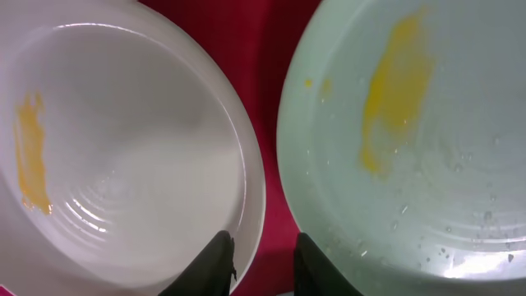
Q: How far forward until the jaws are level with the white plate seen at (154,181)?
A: 5.8 centimeters.
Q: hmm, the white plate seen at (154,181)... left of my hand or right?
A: Left.
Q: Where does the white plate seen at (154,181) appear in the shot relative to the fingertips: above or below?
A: Above.
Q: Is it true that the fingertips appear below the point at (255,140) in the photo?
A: Yes.
